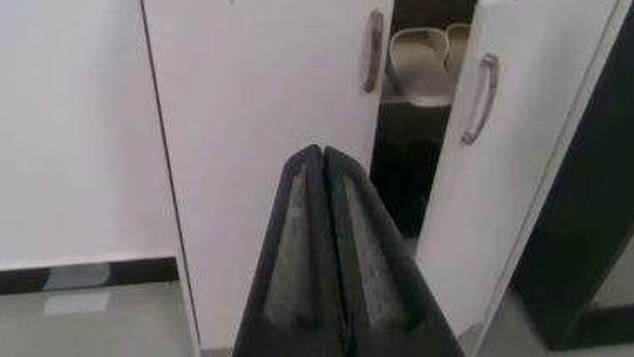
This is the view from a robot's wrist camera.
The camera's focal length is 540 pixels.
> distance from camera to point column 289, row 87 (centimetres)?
About 50.1 centimetres.
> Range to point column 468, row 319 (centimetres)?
It's roughly 78.9 centimetres from the lens.
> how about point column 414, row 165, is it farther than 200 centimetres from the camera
No.
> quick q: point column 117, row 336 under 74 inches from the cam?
Yes.
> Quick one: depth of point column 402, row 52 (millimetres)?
Around 637 millimetres.
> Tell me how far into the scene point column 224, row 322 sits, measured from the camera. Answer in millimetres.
It's 723 millimetres away.
